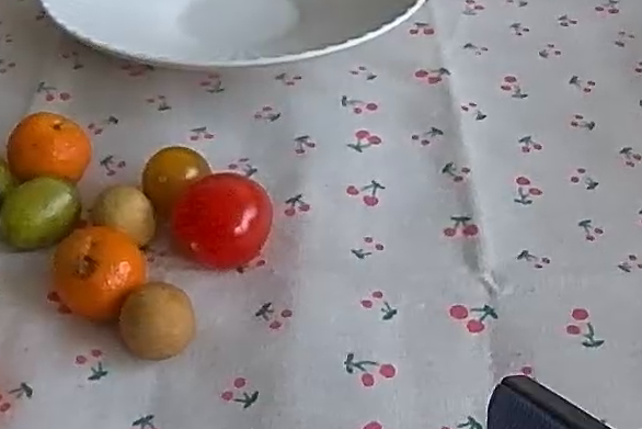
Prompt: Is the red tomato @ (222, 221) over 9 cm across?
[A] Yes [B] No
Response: [B] No

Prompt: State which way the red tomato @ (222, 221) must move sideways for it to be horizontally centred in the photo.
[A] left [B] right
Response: [B] right

